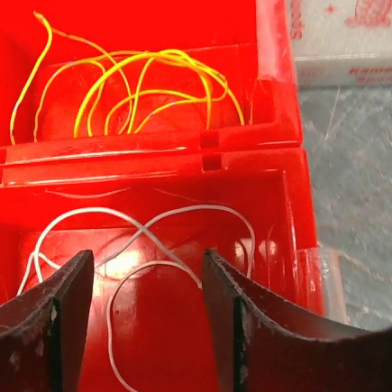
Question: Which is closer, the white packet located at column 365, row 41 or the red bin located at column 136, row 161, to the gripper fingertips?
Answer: red bin

